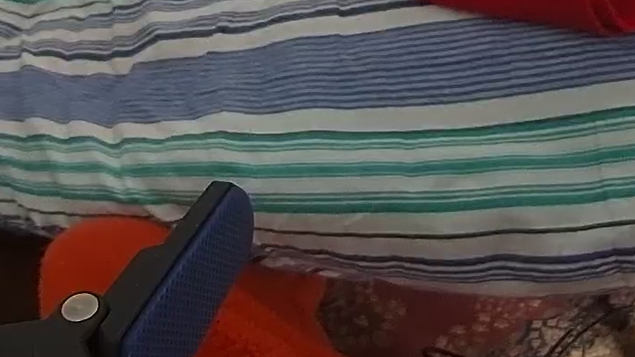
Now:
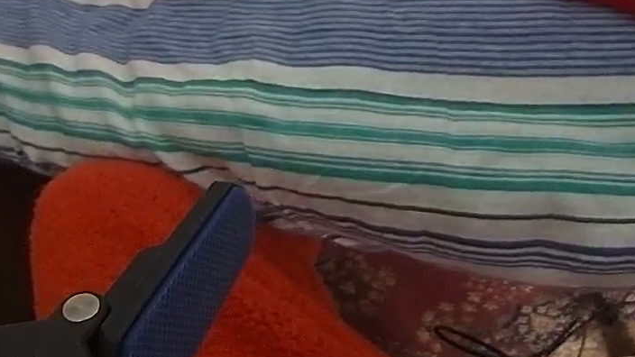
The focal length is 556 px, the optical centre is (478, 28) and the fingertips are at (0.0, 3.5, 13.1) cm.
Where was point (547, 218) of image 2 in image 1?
[505, 233]
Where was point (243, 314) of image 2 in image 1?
[227, 345]
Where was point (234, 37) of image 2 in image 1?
[206, 93]
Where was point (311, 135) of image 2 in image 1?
[279, 176]
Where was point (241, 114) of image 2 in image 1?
[216, 163]
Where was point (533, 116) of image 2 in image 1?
[483, 137]
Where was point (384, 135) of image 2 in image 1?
[345, 170]
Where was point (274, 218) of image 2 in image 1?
[261, 258]
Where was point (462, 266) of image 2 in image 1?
[440, 287]
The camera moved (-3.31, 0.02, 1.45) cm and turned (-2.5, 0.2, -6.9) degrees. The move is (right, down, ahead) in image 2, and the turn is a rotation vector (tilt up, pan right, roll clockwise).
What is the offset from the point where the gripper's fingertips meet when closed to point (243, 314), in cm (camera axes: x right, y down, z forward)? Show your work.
Same point in image 1: (227, 345)
Lens distortion: too large to triangulate
Depth by eye ≈ 20.5 cm
Right of the camera ≈ -10.3 cm
Down from the camera ≈ 12.5 cm
From the fingertips = (right, down, depth) - fingertips = (-10.3, 12.5, 20.5) - (0.0, 3.5, 13.1) = (-10.3, 9.0, 7.4) cm
Would the fingertips close on that exact spot? no
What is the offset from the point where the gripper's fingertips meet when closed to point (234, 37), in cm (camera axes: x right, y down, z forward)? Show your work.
Same point in image 1: (206, 93)
Lens distortion: too large to triangulate
Depth by eye ≈ 31.2 cm
Right of the camera ≈ -14.7 cm
Down from the camera ≈ 0.5 cm
From the fingertips = (right, down, depth) - fingertips = (-14.7, 0.5, 31.2) - (0.0, 3.5, 13.1) = (-14.7, -3.0, 18.1) cm
Would the fingertips close on that exact spot? no
